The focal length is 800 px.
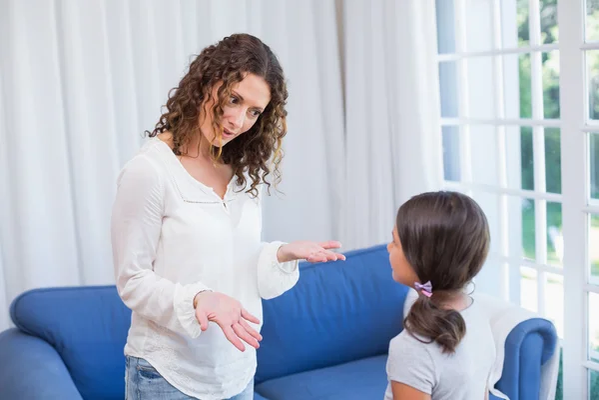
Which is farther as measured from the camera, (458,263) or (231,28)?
(231,28)

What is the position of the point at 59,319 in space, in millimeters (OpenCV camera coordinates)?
(-842, 418, 2822)

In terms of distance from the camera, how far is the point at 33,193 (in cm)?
320

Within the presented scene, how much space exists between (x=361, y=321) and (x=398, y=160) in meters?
0.84

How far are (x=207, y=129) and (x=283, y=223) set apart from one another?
2093mm

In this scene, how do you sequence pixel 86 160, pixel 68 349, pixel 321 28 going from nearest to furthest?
pixel 68 349 < pixel 86 160 < pixel 321 28

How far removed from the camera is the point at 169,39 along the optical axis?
3518 millimetres

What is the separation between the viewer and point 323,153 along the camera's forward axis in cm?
398

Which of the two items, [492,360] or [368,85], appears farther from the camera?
[368,85]

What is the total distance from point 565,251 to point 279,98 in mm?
1501

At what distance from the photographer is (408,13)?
3486 mm

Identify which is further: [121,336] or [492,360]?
[121,336]

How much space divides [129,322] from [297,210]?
1285mm

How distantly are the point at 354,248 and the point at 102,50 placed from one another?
1.50m

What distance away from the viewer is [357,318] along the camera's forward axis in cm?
314

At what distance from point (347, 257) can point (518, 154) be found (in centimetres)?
82

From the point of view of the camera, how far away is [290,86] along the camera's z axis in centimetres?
388

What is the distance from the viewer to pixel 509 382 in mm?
2611

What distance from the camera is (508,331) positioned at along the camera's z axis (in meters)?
2.65

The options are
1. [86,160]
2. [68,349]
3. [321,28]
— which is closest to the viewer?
[68,349]

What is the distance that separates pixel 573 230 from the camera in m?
2.95

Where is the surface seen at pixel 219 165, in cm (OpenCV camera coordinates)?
(-19, -8, 194)

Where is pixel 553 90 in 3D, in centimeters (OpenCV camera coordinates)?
(97, -42, 308)
